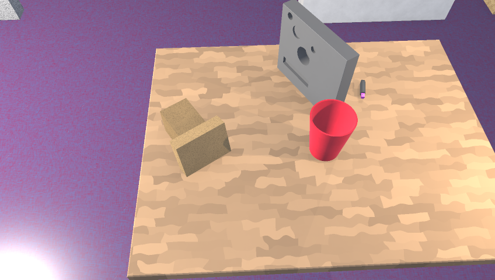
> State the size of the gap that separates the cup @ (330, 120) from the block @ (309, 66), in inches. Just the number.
1
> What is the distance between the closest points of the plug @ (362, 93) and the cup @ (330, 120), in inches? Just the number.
5
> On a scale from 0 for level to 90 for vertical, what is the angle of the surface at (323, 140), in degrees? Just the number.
83
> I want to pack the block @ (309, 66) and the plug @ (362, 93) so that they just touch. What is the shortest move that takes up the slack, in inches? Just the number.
3
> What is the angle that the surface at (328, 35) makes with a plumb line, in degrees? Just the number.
90
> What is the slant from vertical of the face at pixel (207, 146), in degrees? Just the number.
13
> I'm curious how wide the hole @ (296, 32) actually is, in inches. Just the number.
1
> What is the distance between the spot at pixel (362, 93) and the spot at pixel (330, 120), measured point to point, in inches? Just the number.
6
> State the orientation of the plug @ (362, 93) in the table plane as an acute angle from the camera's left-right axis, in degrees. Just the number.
81
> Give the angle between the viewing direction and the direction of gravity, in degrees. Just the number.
34
